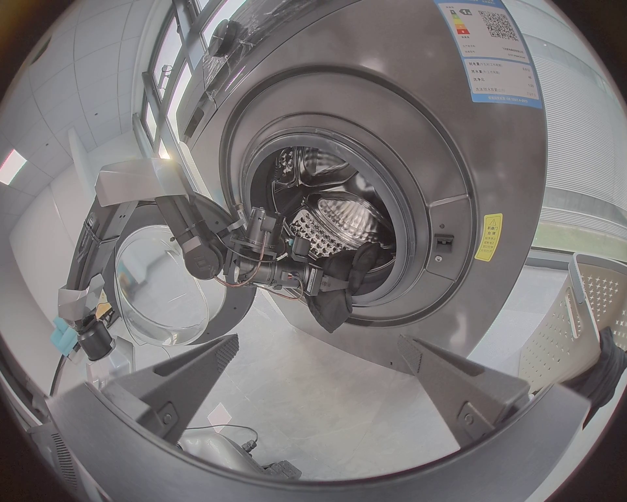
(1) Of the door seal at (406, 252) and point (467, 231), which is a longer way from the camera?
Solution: door seal at (406, 252)
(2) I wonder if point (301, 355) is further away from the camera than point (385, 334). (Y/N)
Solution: Y
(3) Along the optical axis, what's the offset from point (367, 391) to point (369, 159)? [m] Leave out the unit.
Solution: -0.242
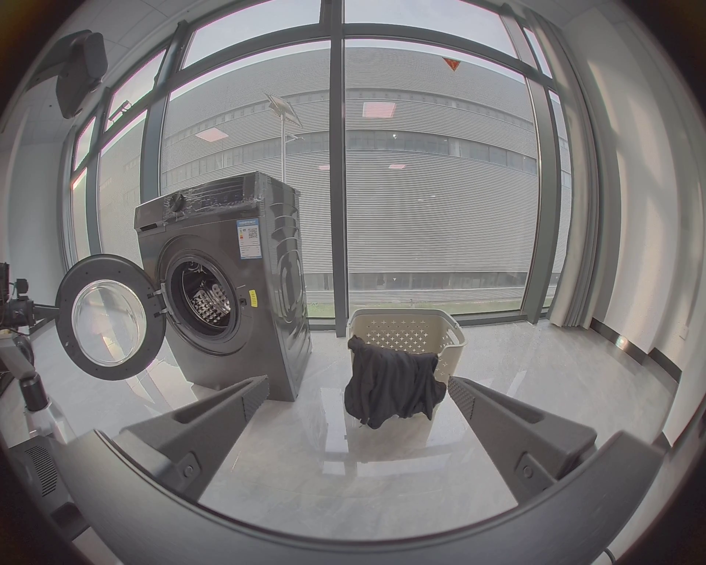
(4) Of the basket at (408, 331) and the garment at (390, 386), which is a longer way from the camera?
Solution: basket
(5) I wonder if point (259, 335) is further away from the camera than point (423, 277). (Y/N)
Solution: N
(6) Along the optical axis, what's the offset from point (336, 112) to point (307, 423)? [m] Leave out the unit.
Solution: -0.173
